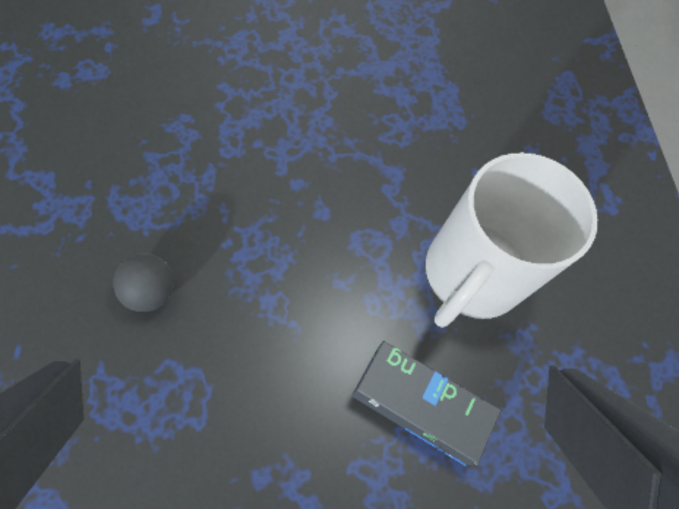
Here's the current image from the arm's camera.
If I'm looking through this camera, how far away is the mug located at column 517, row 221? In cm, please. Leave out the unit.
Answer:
45.3
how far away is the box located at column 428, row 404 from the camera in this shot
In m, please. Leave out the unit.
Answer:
0.398
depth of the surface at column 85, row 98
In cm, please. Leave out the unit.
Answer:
49.2
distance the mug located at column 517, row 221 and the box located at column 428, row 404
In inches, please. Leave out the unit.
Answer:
6.2
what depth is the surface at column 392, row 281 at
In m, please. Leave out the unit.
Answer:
0.460
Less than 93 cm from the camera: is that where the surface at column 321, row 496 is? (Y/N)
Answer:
Y.
